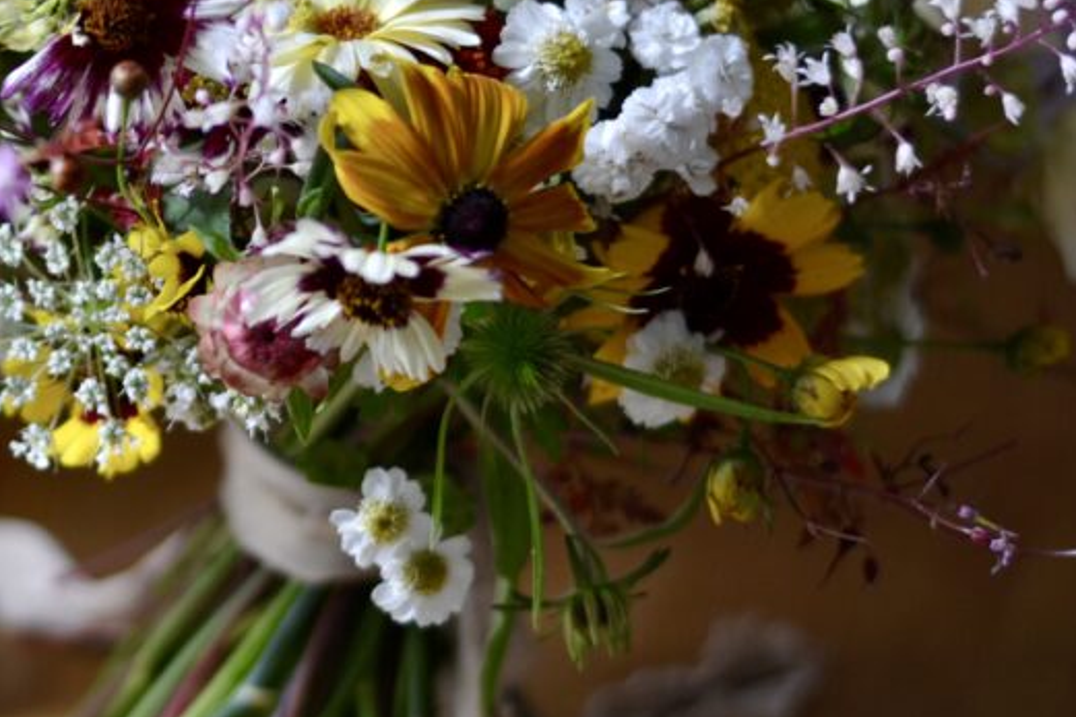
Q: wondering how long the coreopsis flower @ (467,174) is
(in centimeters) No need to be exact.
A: 6 cm
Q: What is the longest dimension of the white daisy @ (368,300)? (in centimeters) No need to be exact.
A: 4 cm
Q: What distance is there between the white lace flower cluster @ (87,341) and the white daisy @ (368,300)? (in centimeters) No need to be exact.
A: 6 cm
